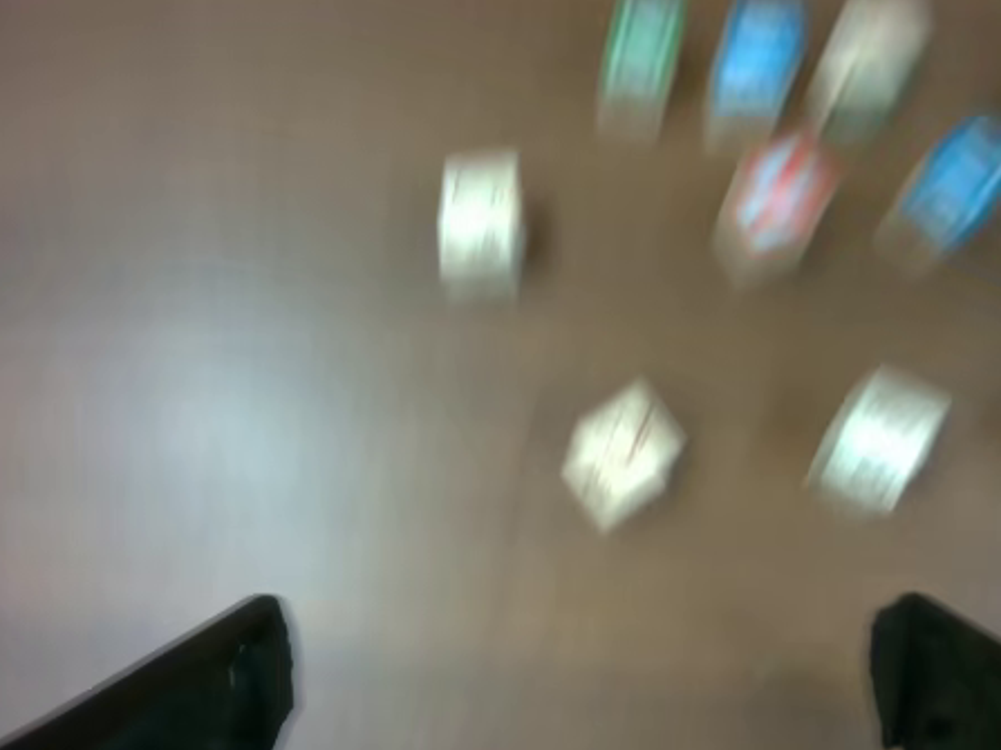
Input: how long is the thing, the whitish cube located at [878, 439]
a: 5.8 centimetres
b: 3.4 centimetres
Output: a
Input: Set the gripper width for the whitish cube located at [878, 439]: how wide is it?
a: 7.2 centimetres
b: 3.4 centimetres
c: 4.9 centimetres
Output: b
